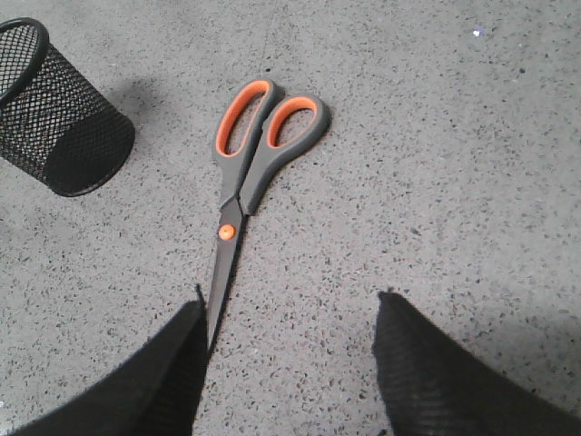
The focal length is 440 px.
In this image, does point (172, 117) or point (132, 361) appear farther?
point (172, 117)

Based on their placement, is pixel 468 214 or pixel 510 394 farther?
pixel 468 214

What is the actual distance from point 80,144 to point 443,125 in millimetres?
247

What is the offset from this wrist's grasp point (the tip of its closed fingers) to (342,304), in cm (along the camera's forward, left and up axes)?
(11.9, -2.5, -1.9)

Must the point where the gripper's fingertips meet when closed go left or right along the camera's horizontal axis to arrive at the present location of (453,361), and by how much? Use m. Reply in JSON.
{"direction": "right", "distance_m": 0.028}

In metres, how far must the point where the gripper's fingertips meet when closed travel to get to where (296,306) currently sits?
0.128

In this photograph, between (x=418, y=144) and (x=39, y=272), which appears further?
(x=39, y=272)

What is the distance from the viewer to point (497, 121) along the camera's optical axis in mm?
259

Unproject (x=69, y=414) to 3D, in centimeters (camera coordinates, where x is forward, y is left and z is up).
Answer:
(6.7, 3.4, -3.1)

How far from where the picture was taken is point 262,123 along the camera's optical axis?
1.005 feet

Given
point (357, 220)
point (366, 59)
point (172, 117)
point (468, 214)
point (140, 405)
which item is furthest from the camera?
point (172, 117)

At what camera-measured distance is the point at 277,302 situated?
249 millimetres

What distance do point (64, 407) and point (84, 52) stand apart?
0.457 meters

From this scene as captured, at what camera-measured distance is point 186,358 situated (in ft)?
0.300

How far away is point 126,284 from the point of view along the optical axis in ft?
0.949

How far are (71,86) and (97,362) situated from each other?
0.180m

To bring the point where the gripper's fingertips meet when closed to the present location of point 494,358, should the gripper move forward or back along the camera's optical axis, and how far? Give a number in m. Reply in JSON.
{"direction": "forward", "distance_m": 0.084}

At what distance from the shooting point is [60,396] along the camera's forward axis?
26.5 cm

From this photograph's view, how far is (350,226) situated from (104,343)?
0.165 m

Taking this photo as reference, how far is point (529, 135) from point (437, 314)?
0.114 metres

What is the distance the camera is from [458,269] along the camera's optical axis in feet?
0.739

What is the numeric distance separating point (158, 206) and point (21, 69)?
0.439ft

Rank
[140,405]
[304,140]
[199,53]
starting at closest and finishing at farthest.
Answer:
1. [140,405]
2. [304,140]
3. [199,53]

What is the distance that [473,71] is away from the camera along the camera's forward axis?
28.2 cm

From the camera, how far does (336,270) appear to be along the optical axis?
0.809 ft

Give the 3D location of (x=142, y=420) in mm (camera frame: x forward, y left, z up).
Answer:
(68, 23, -32)

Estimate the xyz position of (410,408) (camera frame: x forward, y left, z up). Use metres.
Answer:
(0.090, -0.023, -0.040)
